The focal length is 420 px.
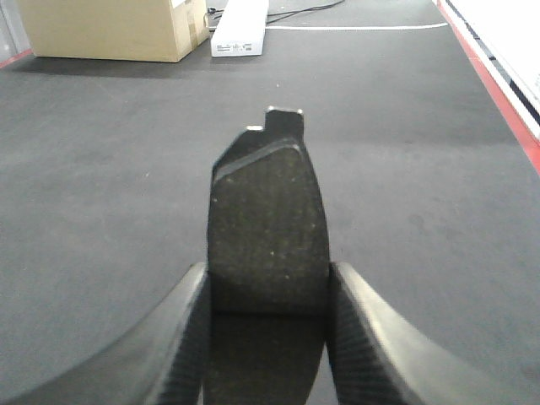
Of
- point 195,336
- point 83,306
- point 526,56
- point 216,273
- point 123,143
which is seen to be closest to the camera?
point 195,336

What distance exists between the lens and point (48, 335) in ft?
1.435

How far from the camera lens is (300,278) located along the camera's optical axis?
0.412 feet

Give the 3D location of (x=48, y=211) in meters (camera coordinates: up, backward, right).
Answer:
(-0.032, -0.611, -0.321)

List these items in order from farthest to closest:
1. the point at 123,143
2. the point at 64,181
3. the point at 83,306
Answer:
the point at 123,143 > the point at 64,181 > the point at 83,306

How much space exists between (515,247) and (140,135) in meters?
0.637

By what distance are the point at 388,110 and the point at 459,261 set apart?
1.389 ft

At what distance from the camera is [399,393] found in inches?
2.61

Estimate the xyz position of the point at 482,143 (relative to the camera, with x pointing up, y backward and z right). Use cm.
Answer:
(7.7, -70.5, 35.8)

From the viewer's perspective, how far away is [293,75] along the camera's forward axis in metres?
1.011

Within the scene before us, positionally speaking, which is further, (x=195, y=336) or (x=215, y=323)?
(x=215, y=323)

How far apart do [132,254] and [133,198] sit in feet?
0.402

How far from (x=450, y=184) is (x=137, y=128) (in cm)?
57.3

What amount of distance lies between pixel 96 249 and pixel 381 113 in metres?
0.573

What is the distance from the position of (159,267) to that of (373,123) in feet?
1.597

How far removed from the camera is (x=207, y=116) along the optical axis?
2.784 feet

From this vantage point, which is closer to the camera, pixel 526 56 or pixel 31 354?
pixel 31 354

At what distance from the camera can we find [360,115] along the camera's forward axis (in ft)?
2.699

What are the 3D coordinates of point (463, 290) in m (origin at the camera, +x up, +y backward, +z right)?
(-0.109, -0.453, 0.210)

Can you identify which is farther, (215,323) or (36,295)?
(36,295)

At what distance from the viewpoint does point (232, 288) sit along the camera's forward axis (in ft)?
0.413

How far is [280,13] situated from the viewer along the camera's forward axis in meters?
1.488

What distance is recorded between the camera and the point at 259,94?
3.044 ft
